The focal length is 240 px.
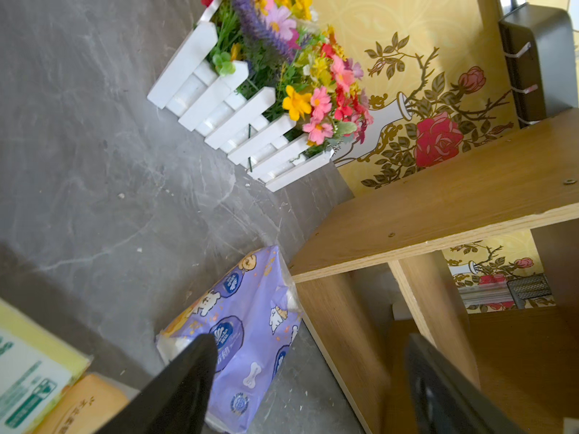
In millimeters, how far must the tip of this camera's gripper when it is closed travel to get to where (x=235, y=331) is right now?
162

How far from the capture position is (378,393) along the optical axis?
0.425 m

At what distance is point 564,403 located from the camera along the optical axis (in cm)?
30.4

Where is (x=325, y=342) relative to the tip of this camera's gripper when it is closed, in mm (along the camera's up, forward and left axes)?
(-124, 263, -47)

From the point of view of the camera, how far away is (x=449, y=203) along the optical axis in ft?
0.856

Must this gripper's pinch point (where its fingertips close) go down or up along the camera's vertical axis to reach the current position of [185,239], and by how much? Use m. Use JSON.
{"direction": "up", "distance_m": 0.026}

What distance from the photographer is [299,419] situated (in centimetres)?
31.2

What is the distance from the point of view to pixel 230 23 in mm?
224

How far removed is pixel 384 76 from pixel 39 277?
584 mm

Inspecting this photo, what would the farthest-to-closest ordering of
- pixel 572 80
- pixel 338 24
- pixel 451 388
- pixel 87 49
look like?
pixel 338 24 → pixel 572 80 → pixel 87 49 → pixel 451 388

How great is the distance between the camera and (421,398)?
0.082 meters

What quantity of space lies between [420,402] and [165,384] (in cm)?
8.3

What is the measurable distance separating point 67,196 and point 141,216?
53mm

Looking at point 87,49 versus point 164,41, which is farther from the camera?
point 164,41

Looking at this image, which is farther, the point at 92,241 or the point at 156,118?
the point at 156,118

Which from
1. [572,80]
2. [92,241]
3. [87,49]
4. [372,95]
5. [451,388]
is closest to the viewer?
[451,388]

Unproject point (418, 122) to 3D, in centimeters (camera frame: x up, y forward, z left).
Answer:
(20.4, 53.2, -29.8)

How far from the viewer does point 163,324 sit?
23.2 centimetres

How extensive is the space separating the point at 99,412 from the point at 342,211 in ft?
1.341

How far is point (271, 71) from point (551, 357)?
1.833 ft

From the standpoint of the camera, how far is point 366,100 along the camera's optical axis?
1.058 ft

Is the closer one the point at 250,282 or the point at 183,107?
the point at 250,282

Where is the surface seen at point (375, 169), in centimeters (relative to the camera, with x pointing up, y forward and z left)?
(12.1, 63.3, -23.2)

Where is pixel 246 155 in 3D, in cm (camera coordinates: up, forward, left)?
(8.0, 33.7, 5.7)

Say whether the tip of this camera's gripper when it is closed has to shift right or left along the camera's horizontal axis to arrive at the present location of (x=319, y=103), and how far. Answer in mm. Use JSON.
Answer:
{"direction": "right", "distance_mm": 26}

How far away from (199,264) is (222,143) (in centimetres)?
14.8

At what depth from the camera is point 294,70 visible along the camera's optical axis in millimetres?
251
